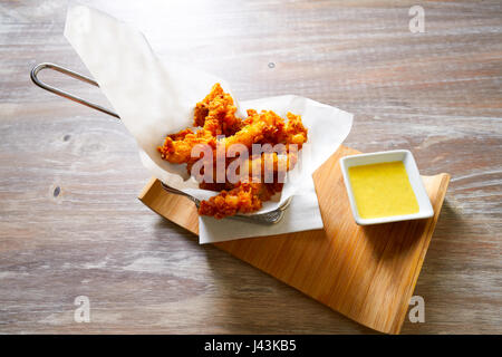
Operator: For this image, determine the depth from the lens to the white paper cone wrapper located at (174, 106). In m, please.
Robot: Approx. 0.439 m
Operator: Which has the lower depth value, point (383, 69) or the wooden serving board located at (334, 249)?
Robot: The wooden serving board located at (334, 249)
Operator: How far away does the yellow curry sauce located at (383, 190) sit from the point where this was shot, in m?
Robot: Approx. 0.448 m
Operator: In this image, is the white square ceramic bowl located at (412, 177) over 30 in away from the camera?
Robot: No
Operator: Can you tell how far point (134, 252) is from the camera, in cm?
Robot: Approx. 49.1 cm
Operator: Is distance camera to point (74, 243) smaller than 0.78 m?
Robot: Yes
